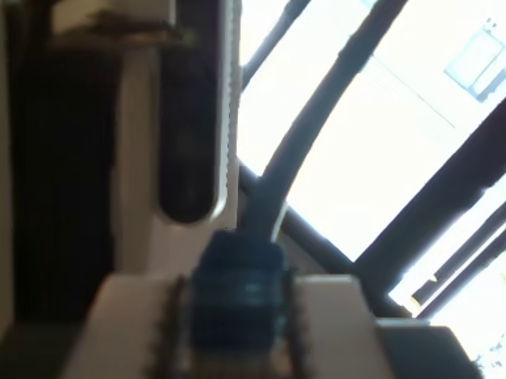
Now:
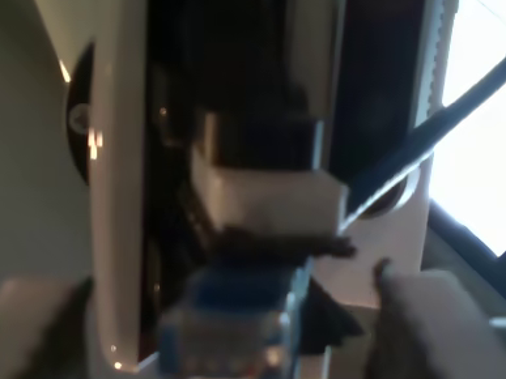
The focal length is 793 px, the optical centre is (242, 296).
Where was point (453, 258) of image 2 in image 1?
[309, 263]
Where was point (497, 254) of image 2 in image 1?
[352, 259]
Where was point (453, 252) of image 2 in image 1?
[309, 258]
